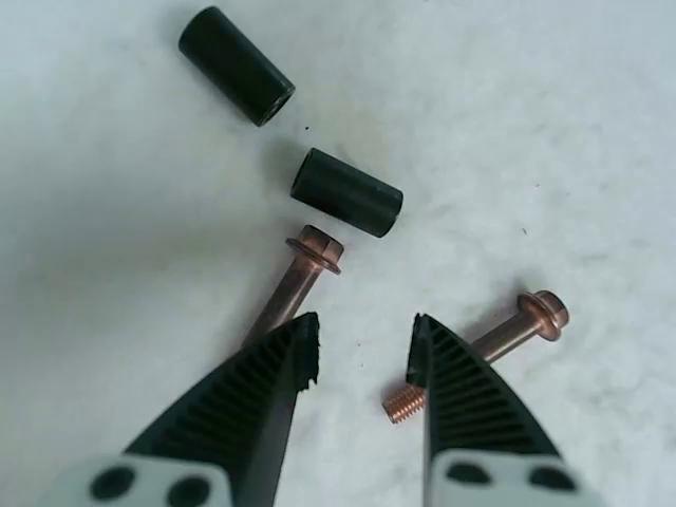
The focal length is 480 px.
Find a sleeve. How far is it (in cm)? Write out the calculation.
Position in the image: (346, 192)
Endpoints: (299, 170), (395, 218)
Size in the image = sqrt((395 - 299)**2 + (218 - 170)**2) = 107 px
Real size ~ 3.4 cm
Distance from the camera = focal length * real size / size in the image = 480 * 3.4 / 107 = 15.3 cm
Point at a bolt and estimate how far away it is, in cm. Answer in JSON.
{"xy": [286, 296], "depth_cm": 15.7}
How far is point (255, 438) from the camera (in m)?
0.088
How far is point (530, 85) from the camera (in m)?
0.185
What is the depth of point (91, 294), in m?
0.148
